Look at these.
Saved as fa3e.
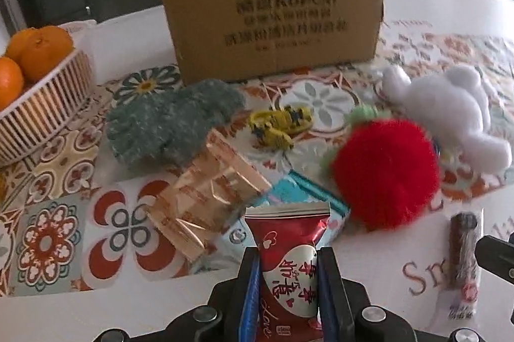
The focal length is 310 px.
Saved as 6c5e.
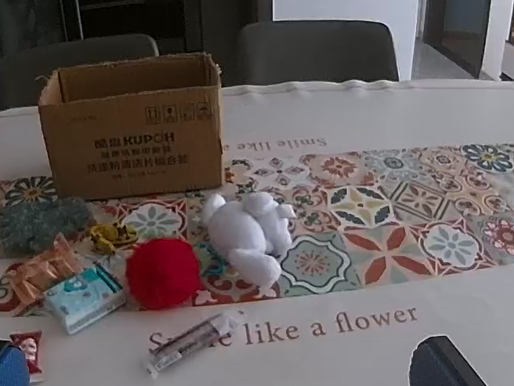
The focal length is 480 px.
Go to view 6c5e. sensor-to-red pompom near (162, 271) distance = 19 inches
